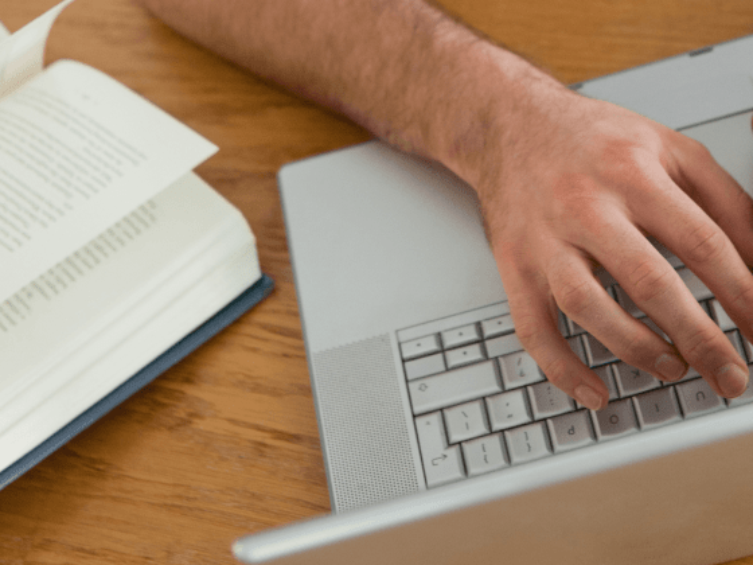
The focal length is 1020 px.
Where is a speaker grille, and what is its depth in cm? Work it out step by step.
Pixel: (363, 424)
Endpoints: (351, 343), (374, 502)
Apparent span = √((374 − 351)² + (502 − 343)²) = 161 px
True span ≈ 7.2 cm
Depth = focal length × true span ÷ apparent span = 1020 × 7.2 ÷ 161 = 45.6 cm
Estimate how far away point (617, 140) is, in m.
0.464
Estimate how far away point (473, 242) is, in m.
0.491
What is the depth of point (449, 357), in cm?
45.5
